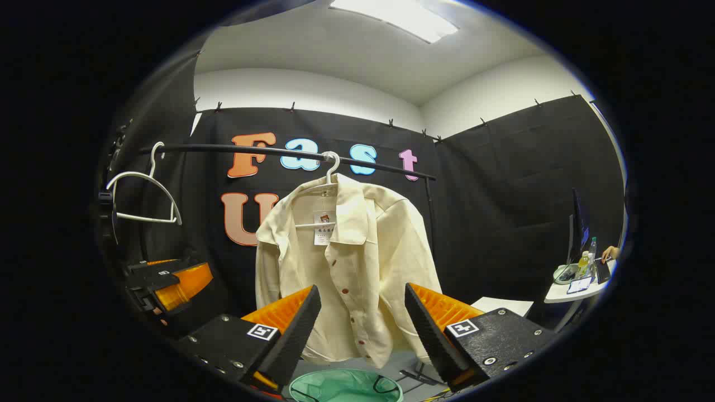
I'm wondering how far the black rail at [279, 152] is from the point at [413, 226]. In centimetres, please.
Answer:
Close to 36.4 centimetres.
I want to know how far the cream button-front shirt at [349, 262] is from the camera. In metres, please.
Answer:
Roughly 0.386 metres from the viewpoint.
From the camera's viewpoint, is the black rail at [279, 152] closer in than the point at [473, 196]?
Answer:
Yes
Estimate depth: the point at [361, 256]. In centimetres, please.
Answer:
Estimated at 37.6 centimetres.
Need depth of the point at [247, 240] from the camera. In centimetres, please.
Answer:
It's roughly 78.8 centimetres from the lens.
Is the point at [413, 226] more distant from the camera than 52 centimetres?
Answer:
No
